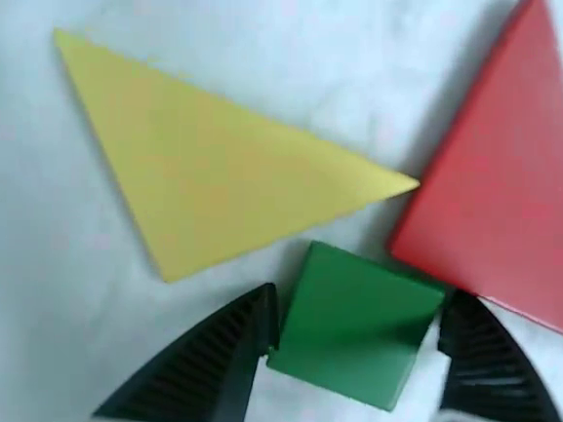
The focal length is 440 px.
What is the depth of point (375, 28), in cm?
11.6
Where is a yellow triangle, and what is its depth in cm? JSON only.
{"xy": [220, 185], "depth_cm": 12.2}
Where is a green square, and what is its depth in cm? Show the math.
Position in the image: (352, 336)
Endpoints: (289, 302), (418, 349)
Apparent size = √((418 - 289)² + (349 - 302)²) = 137 px
Actual size ≈ 3.5 cm
Distance from the camera = focal length × actual size / apparent size = 440 × 3.5 / 137 = 11.2 cm
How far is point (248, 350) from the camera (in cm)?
11.0
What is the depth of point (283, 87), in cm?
12.0
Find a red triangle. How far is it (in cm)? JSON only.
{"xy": [512, 185], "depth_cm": 11.4}
